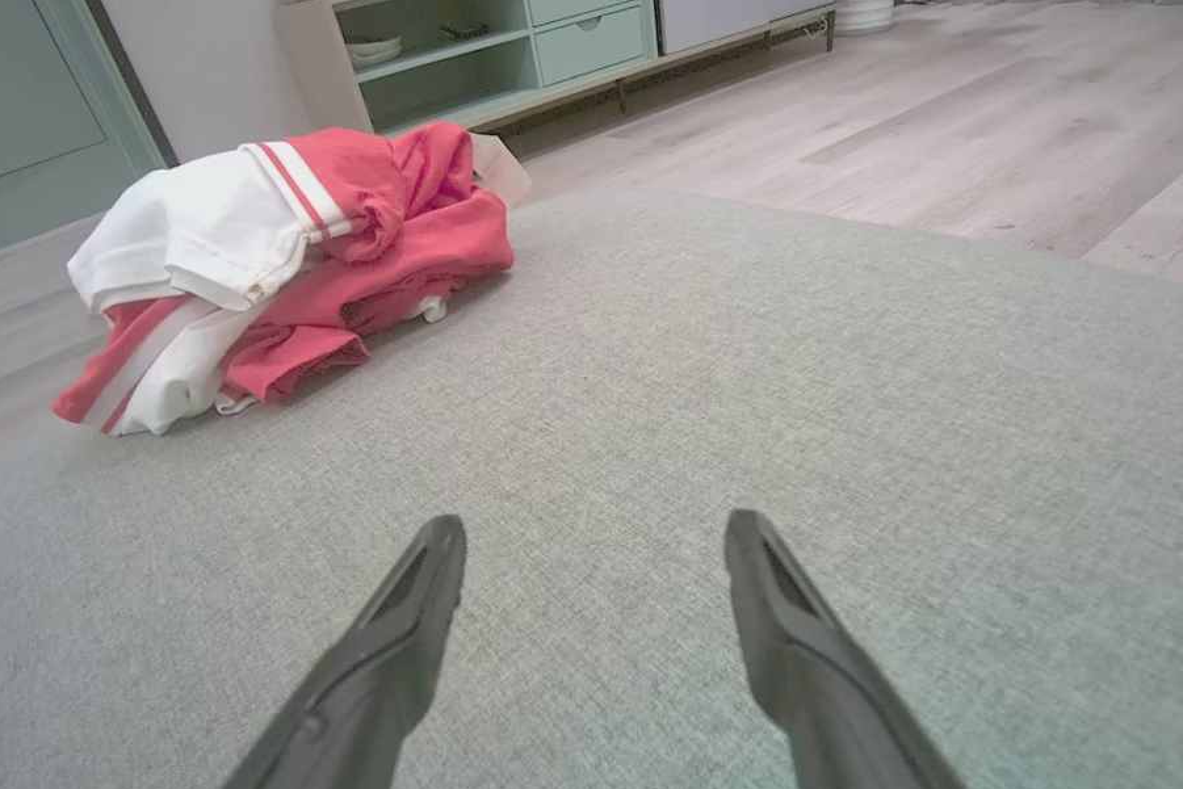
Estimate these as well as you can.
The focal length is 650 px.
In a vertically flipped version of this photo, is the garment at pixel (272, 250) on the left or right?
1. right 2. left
2

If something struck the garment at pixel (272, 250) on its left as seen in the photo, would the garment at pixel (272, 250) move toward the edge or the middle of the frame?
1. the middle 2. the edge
1

